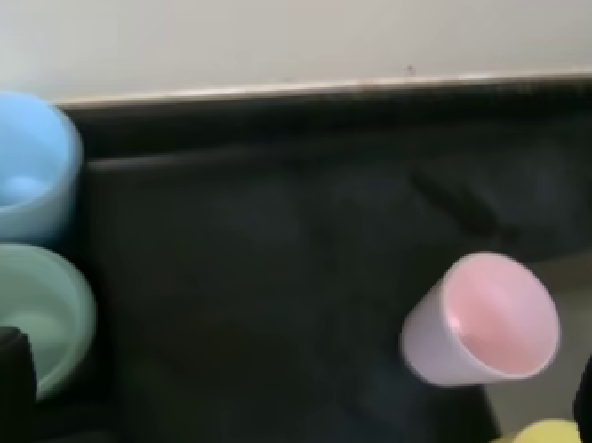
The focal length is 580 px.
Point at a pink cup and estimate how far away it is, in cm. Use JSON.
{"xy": [484, 324], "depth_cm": 37.4}
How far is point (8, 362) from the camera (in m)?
0.093
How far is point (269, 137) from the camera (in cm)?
43.1
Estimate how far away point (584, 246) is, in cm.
50.6
